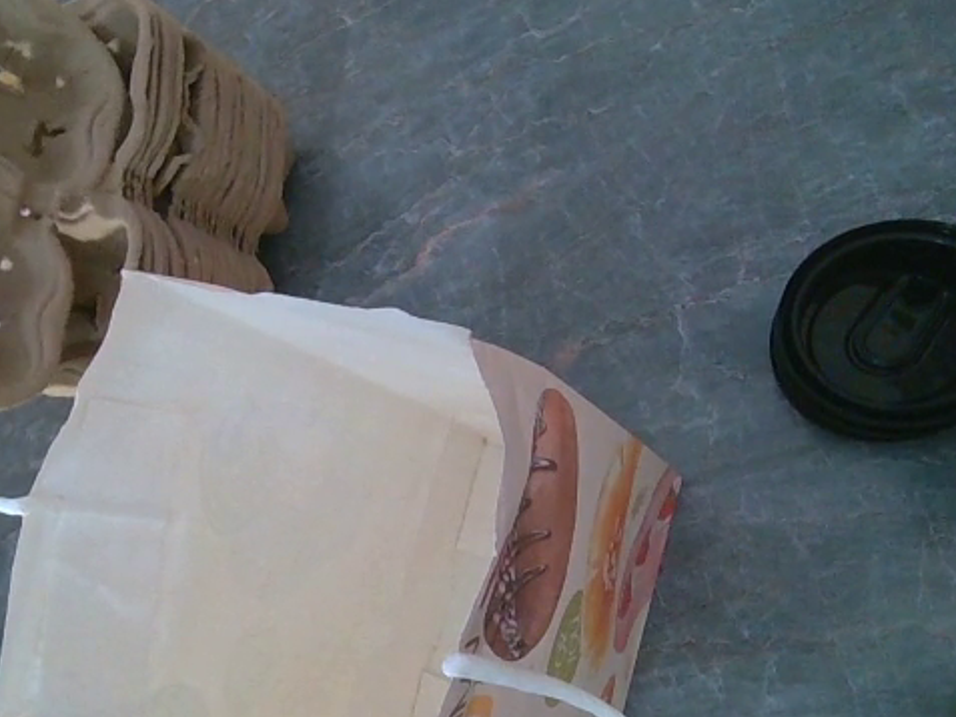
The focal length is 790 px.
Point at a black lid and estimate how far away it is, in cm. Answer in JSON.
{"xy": [892, 321], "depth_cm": 33.1}
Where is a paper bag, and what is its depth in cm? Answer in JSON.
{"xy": [223, 455], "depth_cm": 25.6}
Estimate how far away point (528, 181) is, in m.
0.454
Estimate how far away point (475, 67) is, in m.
0.480
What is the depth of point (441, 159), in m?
0.484
